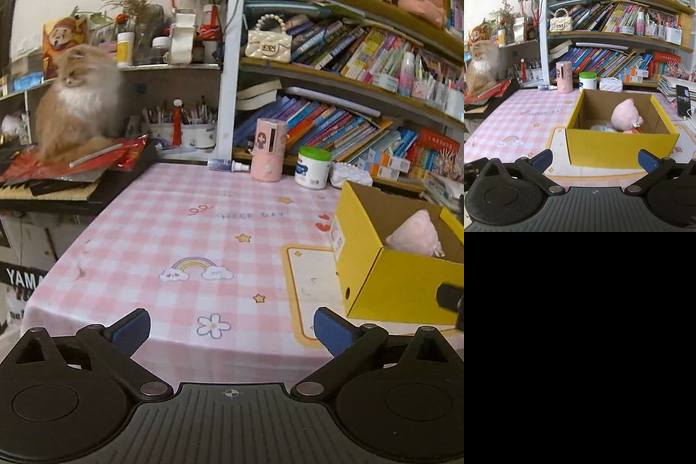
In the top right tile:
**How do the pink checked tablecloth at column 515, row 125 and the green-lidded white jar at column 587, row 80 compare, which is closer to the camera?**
pink checked tablecloth

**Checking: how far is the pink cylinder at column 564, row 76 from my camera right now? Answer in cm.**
64.8

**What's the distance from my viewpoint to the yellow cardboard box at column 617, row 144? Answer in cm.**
26.6

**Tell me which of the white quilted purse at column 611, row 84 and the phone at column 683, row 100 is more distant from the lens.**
white quilted purse

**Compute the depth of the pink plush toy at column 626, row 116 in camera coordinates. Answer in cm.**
34.2

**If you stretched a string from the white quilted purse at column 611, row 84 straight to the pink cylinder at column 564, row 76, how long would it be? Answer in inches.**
9.9

